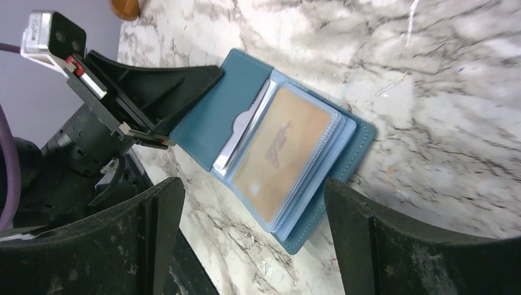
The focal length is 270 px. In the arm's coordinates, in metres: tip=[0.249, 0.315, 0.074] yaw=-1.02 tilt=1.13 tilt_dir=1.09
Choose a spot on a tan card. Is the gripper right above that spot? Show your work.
Tan card: pixel (285, 147)
Where the gripper would land: (299, 177)
Error right in the image ≈ -0.014 m
Error up in the image ≈ 0.020 m
Image right, in the arm's axes = (cos(yaw), sin(yaw)) = (cos(-1.02), sin(-1.02)) = (0.523, -0.852)
Image up, in the arm's axes = (-sin(yaw), cos(yaw)) = (0.852, 0.523)
Move = error right × image right + error up × image up = -0.014 × (0.523, -0.852) + 0.020 × (0.852, 0.523) = (0.010, 0.022) m
Target = tip + move = (0.249, 0.315) + (0.010, 0.022) = (0.259, 0.337) m
Distance to move = √(0.010² + 0.022²) = 0.024 m
Lined up (within 0.02 m)? 0.024 ≥ 0.02, so no
